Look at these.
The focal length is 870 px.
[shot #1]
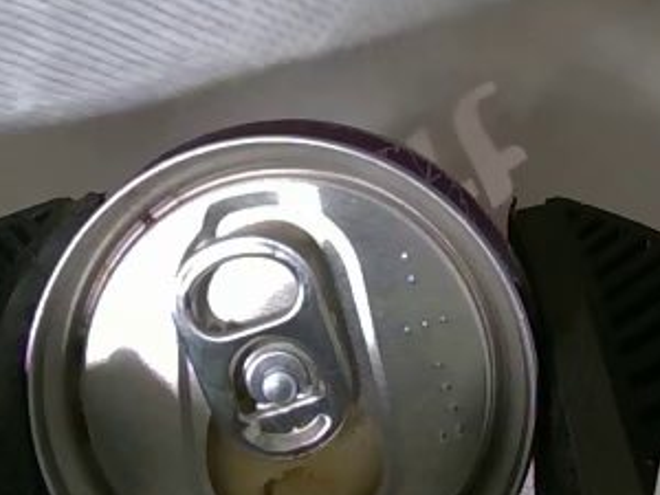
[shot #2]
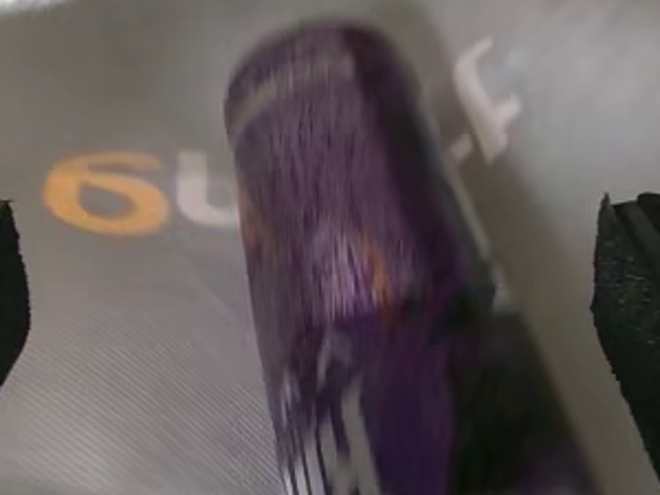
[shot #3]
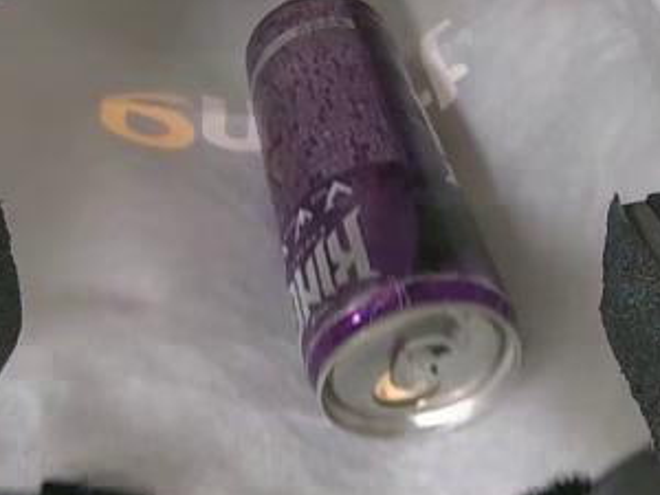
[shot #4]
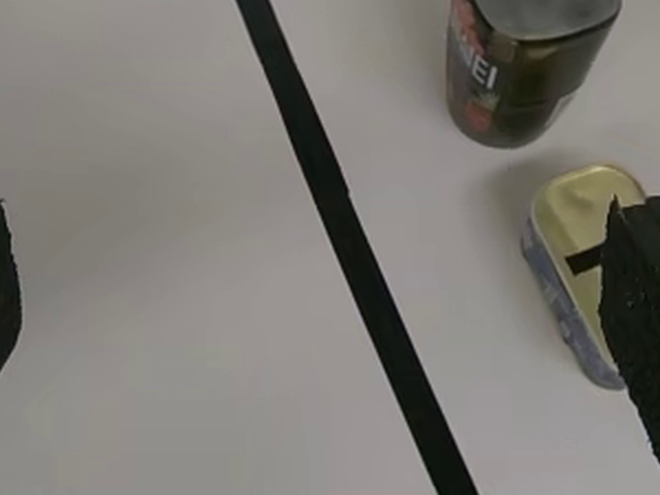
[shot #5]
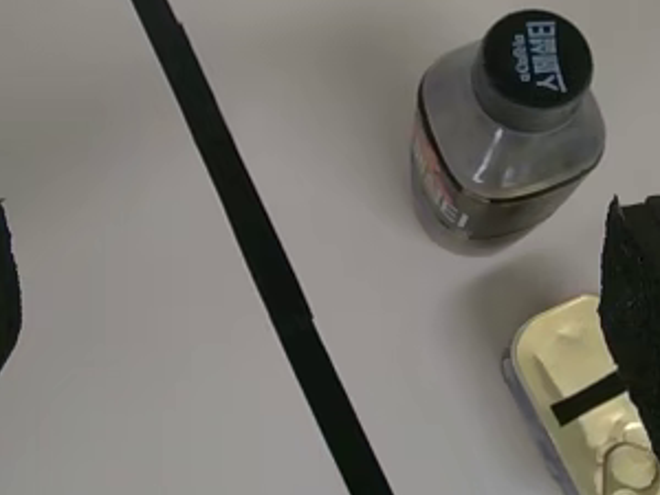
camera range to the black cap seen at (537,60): 28.5 cm
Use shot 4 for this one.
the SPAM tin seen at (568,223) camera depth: 40.7 cm
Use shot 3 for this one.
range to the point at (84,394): 21.7 cm
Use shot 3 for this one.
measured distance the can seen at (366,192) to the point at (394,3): 15.9 cm
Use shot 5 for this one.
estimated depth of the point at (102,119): 46.0 cm
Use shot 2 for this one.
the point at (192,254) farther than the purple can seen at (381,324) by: 8.8 cm
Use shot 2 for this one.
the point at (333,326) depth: 16.2 cm
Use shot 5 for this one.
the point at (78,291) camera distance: 43.9 cm
